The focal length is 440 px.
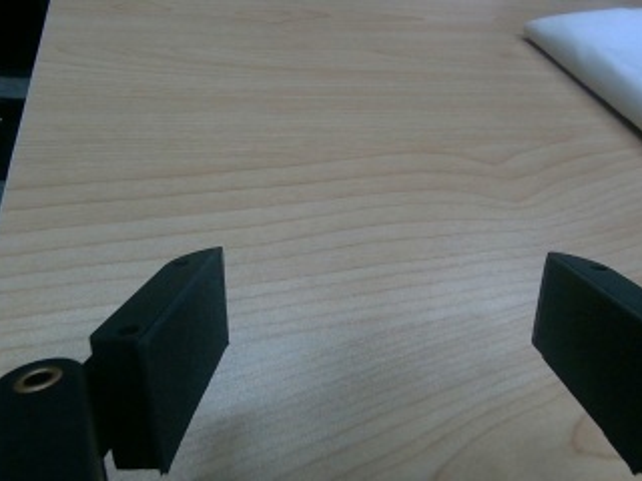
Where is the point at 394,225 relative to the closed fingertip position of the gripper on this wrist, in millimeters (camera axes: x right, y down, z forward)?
(14, -12, 56)

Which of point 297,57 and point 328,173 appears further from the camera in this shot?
point 297,57

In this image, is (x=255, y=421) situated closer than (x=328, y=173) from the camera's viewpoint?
Yes

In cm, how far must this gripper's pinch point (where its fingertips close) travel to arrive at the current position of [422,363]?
3.9

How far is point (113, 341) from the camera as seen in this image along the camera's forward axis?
63 mm

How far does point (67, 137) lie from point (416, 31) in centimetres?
22.9

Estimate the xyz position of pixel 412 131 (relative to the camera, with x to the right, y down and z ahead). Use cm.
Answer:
(4.5, -5.4, 21.3)

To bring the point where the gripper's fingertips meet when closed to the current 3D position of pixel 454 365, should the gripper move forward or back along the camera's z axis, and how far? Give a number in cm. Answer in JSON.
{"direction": "forward", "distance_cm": 1.9}

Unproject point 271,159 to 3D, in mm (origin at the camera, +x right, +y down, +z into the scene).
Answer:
(-20, -34, 184)

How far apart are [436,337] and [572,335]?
0.181 ft

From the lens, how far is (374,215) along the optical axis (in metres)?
0.170

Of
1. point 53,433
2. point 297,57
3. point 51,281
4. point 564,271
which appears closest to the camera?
point 53,433

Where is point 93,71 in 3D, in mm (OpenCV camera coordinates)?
(-108, -81, 210)

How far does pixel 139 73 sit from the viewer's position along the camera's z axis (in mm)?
214

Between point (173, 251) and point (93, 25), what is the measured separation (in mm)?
169

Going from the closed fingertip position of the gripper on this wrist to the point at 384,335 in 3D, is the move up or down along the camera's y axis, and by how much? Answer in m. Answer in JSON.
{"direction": "down", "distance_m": 0.023}

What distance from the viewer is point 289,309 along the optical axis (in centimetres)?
13.7

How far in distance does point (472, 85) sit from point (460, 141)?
0.206 ft

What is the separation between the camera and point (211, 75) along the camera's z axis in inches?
8.72

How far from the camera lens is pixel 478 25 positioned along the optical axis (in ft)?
1.043

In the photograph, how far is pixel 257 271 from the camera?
145 millimetres

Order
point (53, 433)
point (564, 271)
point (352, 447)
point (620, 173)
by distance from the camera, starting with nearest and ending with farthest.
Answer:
point (53, 433), point (564, 271), point (352, 447), point (620, 173)

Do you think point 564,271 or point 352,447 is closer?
point 564,271

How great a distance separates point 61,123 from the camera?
0.182 meters

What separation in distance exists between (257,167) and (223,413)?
100 millimetres

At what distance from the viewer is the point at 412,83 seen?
9.62 inches

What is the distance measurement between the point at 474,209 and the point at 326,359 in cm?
9.5
